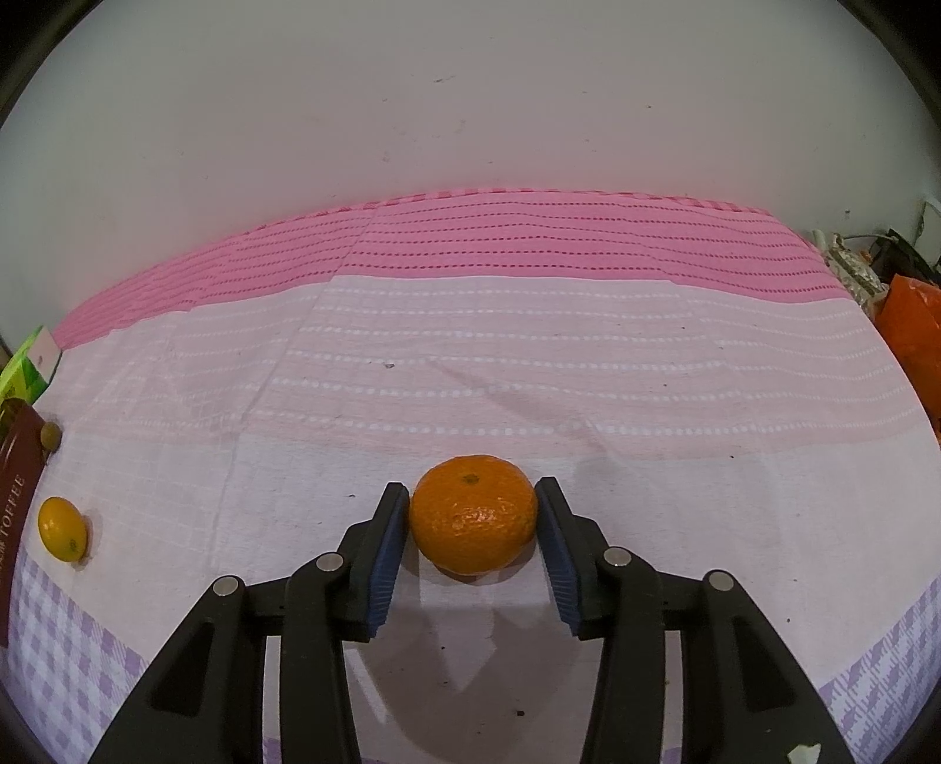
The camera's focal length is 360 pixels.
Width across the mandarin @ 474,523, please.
The mandarin @ 474,523: about 0.04 metres.
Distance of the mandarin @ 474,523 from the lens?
Looks like 0.09 metres.
